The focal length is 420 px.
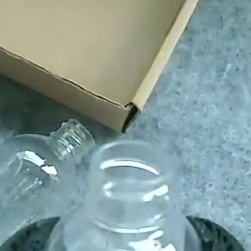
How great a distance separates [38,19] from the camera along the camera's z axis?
9.38 inches

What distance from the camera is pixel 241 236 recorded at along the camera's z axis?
0.216 m

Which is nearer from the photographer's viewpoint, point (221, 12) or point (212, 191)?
point (212, 191)

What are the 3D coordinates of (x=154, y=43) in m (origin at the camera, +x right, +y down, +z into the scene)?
(0.016, -0.047, 0.244)

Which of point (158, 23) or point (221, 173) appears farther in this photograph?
point (158, 23)

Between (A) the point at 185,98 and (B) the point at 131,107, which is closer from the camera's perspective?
(B) the point at 131,107

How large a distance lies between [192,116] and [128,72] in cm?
4.3

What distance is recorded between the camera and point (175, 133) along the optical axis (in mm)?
229

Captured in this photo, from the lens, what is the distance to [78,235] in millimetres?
104

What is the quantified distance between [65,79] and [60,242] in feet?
0.323

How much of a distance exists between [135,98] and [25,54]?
0.250 ft

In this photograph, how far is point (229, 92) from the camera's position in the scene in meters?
0.241

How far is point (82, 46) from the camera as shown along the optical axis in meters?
0.237

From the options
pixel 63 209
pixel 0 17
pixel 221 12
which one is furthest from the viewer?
pixel 221 12

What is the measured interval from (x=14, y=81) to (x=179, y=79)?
9.0 cm

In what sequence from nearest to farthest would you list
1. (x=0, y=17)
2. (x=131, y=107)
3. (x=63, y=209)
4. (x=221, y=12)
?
(x=131, y=107) → (x=63, y=209) → (x=0, y=17) → (x=221, y=12)

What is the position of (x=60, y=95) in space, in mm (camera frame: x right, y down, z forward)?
(-32, -14, 211)

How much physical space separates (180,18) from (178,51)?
0.144ft

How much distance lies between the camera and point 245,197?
0.223 metres

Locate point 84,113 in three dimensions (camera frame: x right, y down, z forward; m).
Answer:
(-0.022, -0.006, 0.219)

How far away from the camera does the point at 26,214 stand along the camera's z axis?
0.676 ft

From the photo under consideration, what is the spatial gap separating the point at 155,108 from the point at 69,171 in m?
0.058

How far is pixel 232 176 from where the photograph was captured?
22.6 cm
